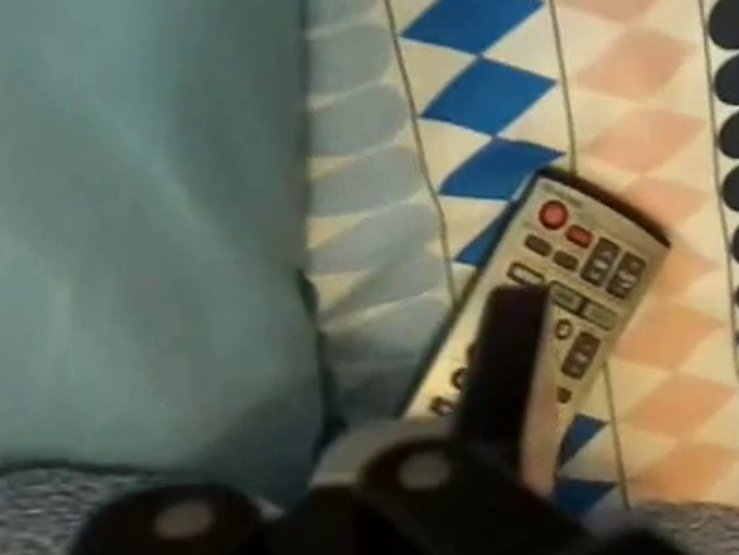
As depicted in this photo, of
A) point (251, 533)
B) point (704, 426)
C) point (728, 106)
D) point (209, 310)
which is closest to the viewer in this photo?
point (251, 533)

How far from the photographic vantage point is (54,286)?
13.47 inches

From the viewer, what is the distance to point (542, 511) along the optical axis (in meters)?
0.110

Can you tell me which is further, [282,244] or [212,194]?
[282,244]

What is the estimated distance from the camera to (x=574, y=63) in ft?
1.284

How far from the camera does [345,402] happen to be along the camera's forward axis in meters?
0.437

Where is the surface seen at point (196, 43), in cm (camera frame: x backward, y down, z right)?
(-33.4, -5.6, -4.0)

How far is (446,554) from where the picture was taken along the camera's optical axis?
0.350 feet

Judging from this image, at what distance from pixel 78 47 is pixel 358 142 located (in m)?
0.095

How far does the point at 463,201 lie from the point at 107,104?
0.120 m

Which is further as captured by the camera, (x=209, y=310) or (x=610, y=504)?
(x=610, y=504)

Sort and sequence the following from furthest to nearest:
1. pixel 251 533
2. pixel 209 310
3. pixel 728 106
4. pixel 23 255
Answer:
pixel 728 106, pixel 209 310, pixel 23 255, pixel 251 533

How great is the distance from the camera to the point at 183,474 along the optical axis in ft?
1.262

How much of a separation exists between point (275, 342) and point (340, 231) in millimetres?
40

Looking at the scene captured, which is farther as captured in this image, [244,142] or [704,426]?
[704,426]

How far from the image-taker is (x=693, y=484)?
0.457 m

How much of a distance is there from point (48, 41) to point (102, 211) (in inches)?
1.67

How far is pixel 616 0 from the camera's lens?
383 mm

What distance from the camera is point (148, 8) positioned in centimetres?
32.5

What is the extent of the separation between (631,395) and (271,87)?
16.6 centimetres

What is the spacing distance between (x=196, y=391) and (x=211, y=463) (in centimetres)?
2.5

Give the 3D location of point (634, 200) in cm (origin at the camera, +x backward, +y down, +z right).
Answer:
(-41.6, -2.4, 8.2)

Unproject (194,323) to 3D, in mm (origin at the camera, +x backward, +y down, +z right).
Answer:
(-363, 11, -42)
